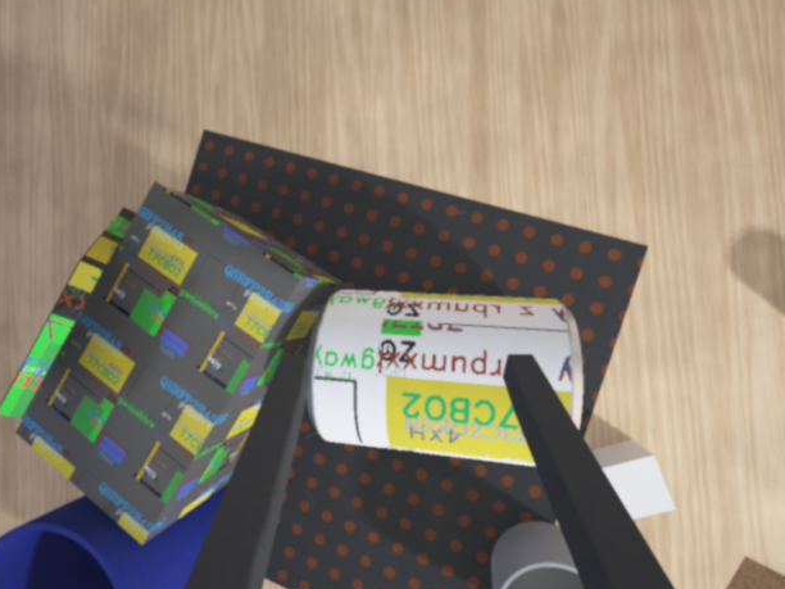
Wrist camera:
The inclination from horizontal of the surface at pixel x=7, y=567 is 90 deg.
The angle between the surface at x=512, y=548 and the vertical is 1 deg.
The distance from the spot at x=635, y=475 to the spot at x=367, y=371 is 0.135 m.
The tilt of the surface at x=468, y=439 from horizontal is 37 deg.
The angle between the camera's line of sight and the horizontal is 80 deg.
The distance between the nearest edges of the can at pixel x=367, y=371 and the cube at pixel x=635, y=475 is 0.022 m.
